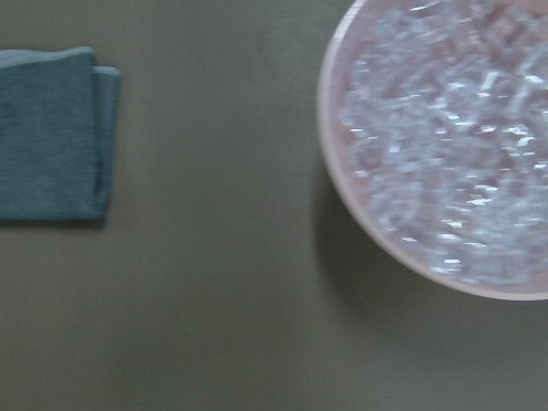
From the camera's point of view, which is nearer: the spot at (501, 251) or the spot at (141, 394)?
The spot at (501, 251).
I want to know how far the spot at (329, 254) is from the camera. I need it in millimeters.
360 millimeters.
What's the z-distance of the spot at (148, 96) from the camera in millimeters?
387 millimeters.
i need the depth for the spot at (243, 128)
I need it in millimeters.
377 millimeters.
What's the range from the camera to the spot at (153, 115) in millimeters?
384 millimeters.
